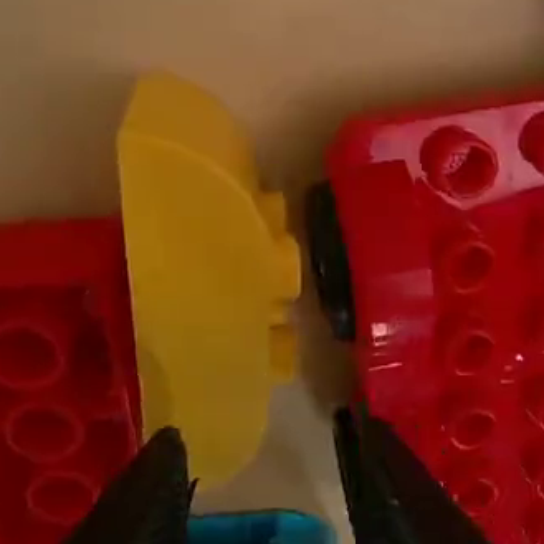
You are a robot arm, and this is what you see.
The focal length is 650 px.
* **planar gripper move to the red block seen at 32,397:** 4 centimeters to the left / 0 centimeters up.
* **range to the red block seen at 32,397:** 10 centimeters.
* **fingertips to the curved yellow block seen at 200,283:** 3 centimeters.
